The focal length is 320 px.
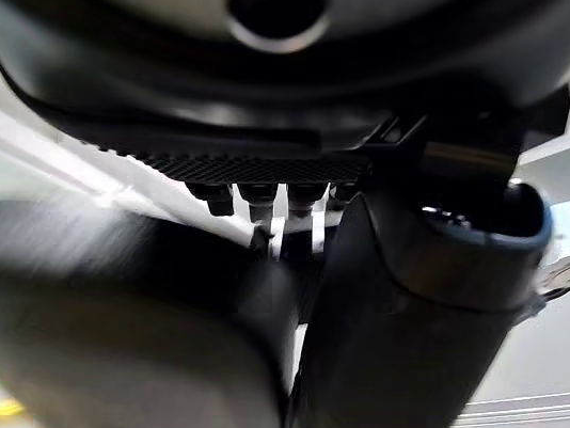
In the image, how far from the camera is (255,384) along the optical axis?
105 mm

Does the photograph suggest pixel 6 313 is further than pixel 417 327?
Yes

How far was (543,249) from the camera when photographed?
6.2cm

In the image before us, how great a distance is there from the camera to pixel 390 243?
65 mm

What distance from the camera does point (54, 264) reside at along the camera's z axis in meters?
0.10

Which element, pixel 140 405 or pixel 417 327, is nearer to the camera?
pixel 417 327

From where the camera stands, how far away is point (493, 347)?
0.229 ft

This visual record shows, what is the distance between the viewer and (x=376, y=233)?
0.222ft

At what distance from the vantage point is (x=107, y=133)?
2.53 inches

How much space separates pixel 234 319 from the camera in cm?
10.2

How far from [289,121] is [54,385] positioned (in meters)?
0.10

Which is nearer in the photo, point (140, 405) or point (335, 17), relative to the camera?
point (335, 17)

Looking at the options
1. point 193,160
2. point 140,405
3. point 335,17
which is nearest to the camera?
point 335,17

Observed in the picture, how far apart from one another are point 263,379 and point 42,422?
7.8 centimetres

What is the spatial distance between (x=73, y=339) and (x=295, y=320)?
77 millimetres

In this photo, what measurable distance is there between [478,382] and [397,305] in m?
0.04

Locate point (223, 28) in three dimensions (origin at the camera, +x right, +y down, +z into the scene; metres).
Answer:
(-0.009, -0.028, 0.052)

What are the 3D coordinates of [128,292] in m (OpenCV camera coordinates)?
(-0.047, 0.024, 0.098)

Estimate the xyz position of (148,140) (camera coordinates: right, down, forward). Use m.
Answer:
(-0.027, -0.014, 0.066)

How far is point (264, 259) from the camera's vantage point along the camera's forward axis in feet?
0.41

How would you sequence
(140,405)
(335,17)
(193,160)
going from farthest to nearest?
(140,405)
(193,160)
(335,17)
